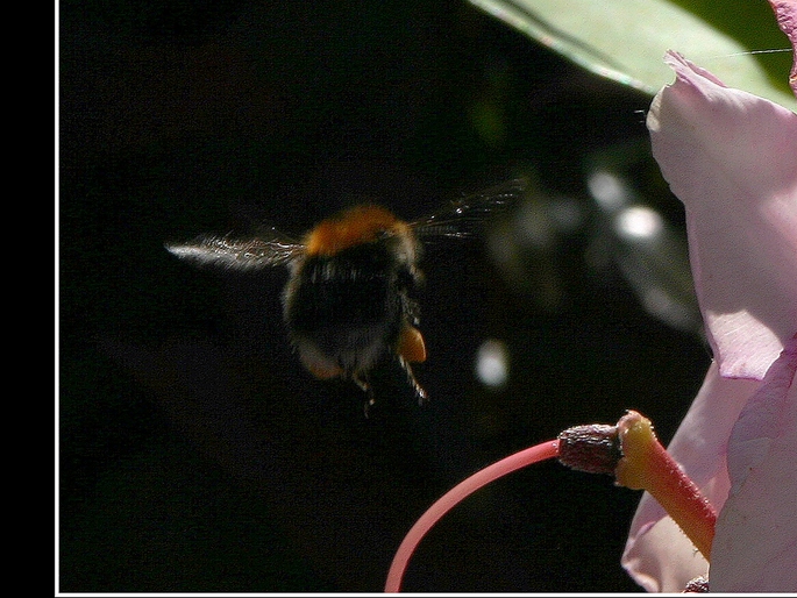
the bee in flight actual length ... 28mm
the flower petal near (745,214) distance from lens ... 139mm
